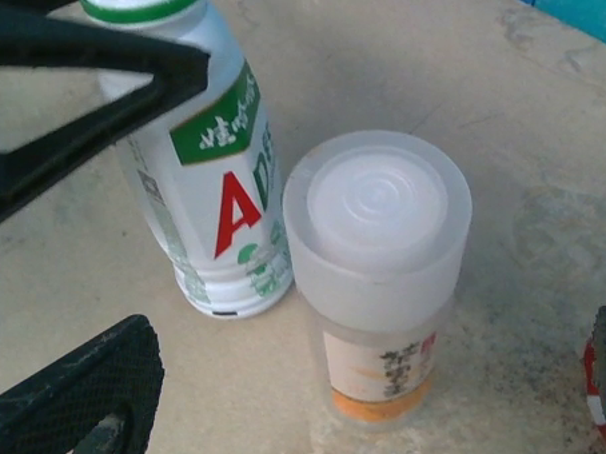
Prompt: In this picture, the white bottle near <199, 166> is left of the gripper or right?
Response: left

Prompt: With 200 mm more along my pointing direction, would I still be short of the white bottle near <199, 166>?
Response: no

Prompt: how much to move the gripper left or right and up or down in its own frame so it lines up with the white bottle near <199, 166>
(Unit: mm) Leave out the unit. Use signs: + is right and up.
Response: (-67, -21)

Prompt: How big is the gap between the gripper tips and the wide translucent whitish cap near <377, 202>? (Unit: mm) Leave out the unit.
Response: 64

